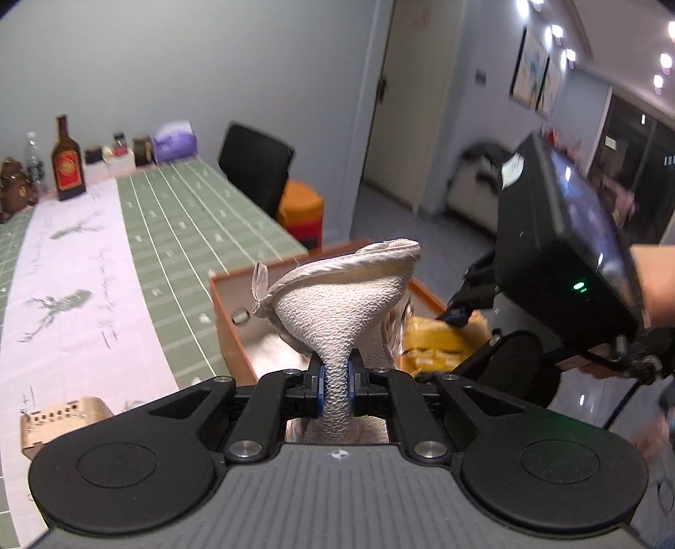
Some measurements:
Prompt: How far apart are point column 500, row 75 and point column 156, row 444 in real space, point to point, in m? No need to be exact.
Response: About 2.97 metres

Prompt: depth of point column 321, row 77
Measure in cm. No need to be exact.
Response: About 112 centimetres

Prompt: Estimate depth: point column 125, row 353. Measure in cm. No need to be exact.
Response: About 32 centimetres

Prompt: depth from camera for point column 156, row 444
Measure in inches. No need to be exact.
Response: About 2 inches

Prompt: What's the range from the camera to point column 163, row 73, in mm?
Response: About 733 millimetres

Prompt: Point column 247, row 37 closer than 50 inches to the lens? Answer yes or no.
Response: Yes

